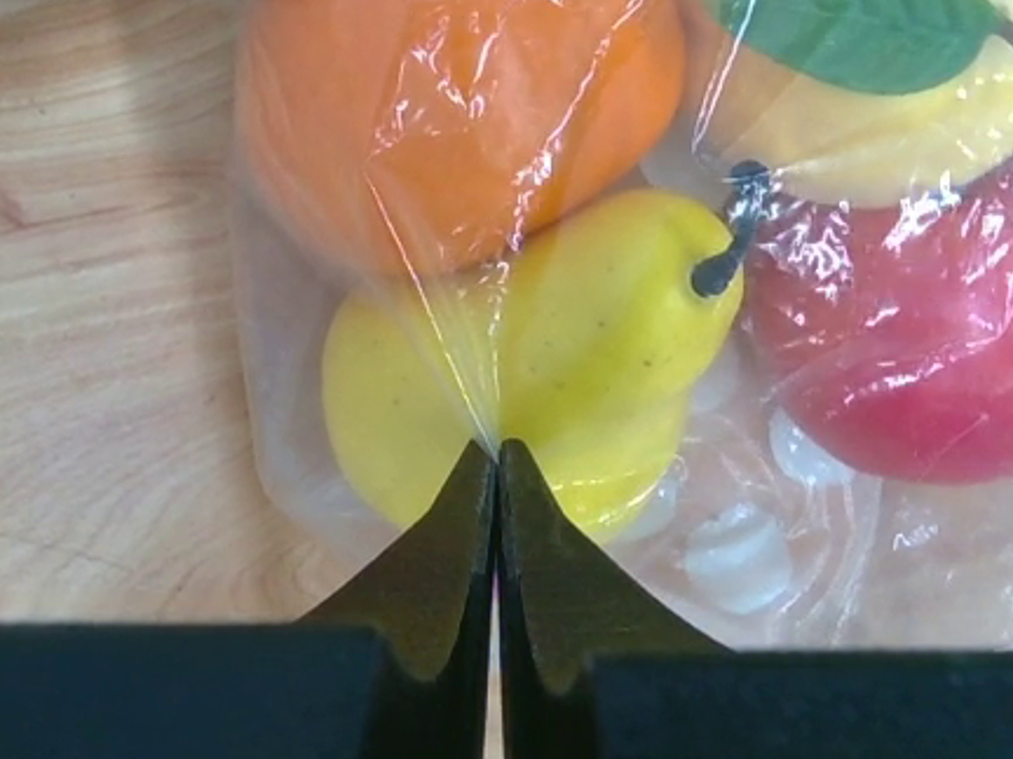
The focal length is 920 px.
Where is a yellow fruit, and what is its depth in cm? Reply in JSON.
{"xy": [573, 347], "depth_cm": 14.9}
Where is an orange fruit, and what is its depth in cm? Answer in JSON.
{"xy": [465, 48], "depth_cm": 14.8}
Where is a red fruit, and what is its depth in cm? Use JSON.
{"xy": [943, 340], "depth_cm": 18.8}
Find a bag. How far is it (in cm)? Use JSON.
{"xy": [746, 146], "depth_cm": 17.6}
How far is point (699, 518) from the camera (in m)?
0.215
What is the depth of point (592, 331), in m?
0.149
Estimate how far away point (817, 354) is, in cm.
19.5
